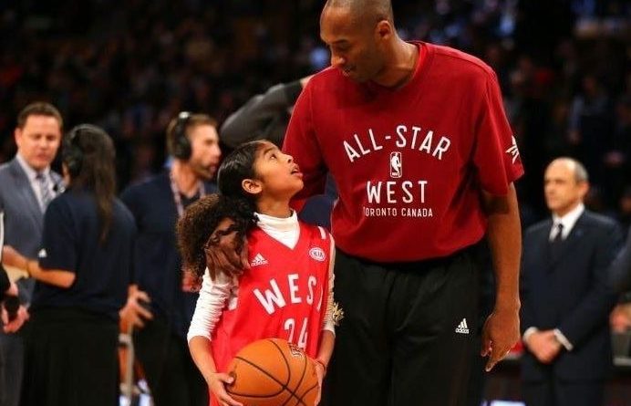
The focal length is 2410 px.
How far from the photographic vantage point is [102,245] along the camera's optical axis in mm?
12469

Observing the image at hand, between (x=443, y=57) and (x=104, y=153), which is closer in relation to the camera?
(x=443, y=57)

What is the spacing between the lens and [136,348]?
14086mm

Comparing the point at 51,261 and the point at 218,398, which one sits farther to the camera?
the point at 51,261

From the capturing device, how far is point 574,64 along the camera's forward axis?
1134 inches

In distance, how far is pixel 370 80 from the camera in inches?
293

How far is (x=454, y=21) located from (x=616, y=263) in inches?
922

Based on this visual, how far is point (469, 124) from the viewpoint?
737 cm

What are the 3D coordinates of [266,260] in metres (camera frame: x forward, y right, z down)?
(7.96, -0.16, 0.19)

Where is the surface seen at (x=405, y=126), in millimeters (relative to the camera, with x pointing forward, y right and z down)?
(7328, 273, -233)

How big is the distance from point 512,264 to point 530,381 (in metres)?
7.79

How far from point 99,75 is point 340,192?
27674 millimetres

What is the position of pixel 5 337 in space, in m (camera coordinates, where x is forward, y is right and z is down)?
(12.56, -1.61, 0.70)

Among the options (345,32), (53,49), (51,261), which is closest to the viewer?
(345,32)

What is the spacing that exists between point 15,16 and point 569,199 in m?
25.6

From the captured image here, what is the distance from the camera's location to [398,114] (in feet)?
24.1

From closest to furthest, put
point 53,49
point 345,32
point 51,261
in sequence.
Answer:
point 345,32 < point 51,261 < point 53,49

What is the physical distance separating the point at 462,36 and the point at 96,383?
19.0 m

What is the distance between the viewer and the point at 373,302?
751 centimetres

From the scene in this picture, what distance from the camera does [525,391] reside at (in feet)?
50.2

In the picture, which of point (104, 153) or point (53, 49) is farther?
point (53, 49)

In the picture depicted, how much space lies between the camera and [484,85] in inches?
291

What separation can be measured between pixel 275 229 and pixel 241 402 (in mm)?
812
